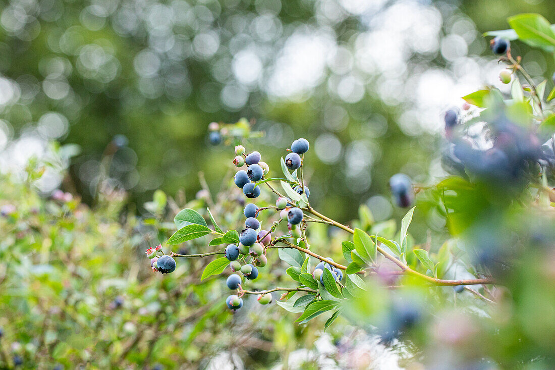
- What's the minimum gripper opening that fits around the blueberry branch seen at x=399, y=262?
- 0.4 cm.
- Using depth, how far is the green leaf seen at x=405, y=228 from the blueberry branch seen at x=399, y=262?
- 4.3 cm.
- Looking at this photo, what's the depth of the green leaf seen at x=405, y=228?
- 37.2 cm.
